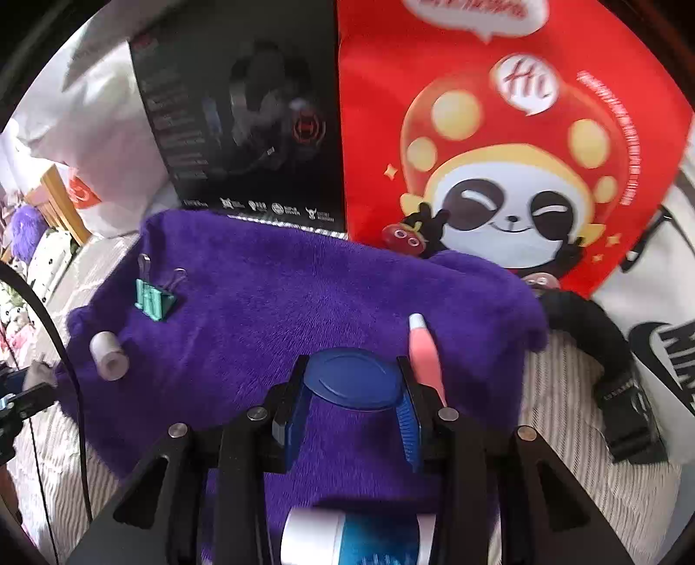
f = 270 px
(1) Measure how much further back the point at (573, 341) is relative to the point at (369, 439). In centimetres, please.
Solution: 3.2cm, approximately.
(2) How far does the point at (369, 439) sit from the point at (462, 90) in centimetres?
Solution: My estimate is 19.5cm.
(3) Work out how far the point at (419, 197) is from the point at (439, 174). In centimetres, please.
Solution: About 2.0cm, straight-line.
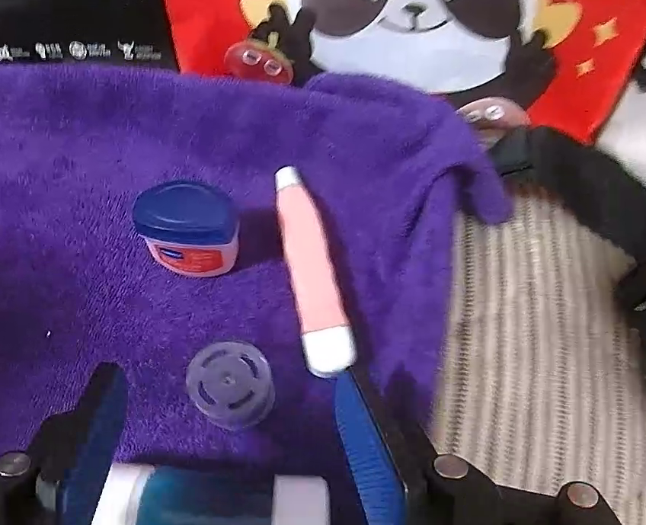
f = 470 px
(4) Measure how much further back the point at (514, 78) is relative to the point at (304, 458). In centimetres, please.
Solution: 4.9cm, approximately.
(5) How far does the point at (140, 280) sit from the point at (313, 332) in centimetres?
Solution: My estimate is 7.2cm.
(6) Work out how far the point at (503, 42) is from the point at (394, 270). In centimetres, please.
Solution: About 11.2cm, straight-line.
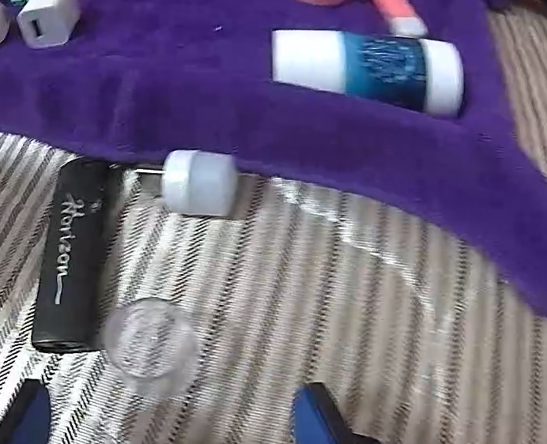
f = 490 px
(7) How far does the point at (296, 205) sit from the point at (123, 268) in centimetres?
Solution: My estimate is 6.8cm.
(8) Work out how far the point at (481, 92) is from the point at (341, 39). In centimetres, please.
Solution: About 5.9cm, straight-line.
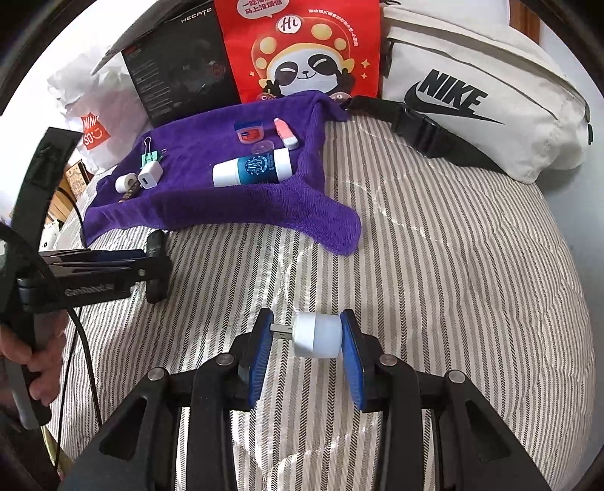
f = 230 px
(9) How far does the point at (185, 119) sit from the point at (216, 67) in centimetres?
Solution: My estimate is 10.5cm.
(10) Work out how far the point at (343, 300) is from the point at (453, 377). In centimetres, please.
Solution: About 10.2cm, straight-line.
